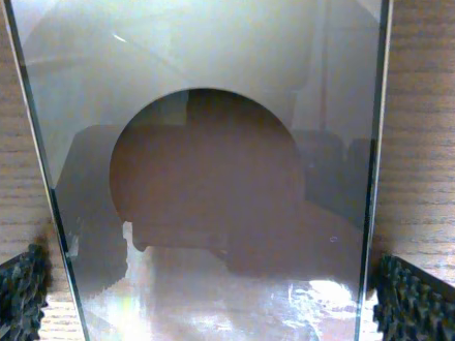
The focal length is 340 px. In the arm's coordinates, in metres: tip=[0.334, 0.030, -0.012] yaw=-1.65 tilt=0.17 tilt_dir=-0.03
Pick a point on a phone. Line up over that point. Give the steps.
Phone: pixel (203, 71)
Where the gripper would land: (215, 273)
Error right in the picture ≈ -0.002 m
Error up in the picture ≈ 0.056 m
Picture right, in the arm's axes = (cos(yaw), sin(yaw)) = (cos(-1.65), sin(-1.65)) = (-0.079, -0.997)
Picture up, in the arm's axes = (-sin(yaw), cos(yaw)) = (0.997, -0.079)
Move = error right · picture right + error up · picture up = -0.002 · (-0.079, -0.997) + 0.056 · (0.997, -0.079) = (0.056, -0.002) m
New position = tip + move = (0.334, 0.030) + (0.056, -0.002) = (0.390, 0.028) m
Length of the move = √(0.056² + (-0.002)²) = 0.056 m
Lined up to begin with (within 0.02 m)? 0.056 ≥ 0.02, so no
